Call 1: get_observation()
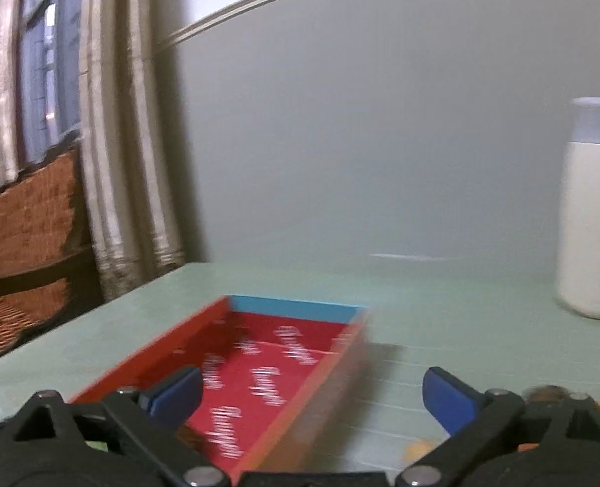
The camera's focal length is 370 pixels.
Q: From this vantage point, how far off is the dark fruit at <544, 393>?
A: ~22.2 cm
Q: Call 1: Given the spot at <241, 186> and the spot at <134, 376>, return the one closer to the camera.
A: The spot at <134, 376>
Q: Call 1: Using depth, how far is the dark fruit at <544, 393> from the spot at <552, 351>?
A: ~11.5 cm
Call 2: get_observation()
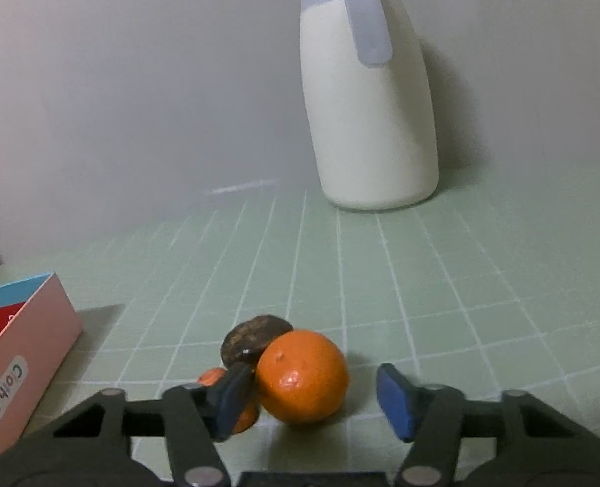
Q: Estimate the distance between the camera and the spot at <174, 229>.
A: ~44.8 cm
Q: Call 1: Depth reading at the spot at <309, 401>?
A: ~23.0 cm
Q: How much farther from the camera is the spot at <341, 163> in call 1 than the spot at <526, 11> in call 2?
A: 27.5 cm
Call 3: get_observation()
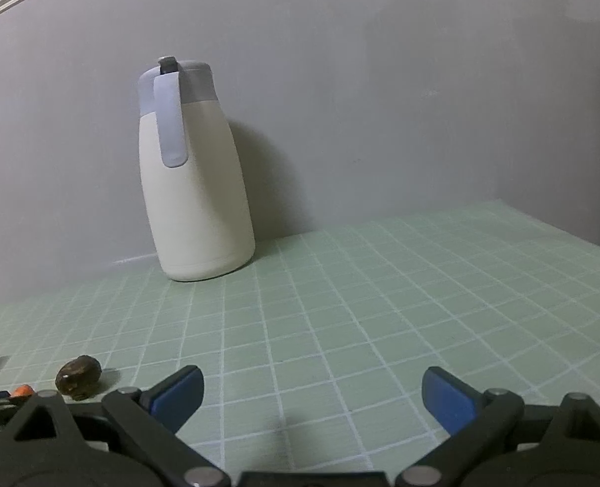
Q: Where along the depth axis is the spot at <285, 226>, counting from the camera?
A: ~57.8 cm
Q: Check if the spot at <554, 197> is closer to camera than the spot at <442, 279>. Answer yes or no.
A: No
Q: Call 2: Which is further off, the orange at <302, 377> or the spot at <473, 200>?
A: The spot at <473, 200>
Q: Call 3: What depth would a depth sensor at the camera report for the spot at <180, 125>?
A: ~35.1 cm
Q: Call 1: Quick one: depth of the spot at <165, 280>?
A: ~69.9 cm
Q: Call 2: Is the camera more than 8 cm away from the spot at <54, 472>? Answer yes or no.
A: No
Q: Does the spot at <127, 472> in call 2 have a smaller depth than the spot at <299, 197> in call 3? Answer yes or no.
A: Yes
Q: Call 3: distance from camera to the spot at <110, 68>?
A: ~47.7 cm
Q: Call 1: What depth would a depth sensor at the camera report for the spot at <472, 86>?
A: ~48.1 cm
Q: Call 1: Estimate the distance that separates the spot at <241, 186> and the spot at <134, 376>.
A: ~52.2 cm
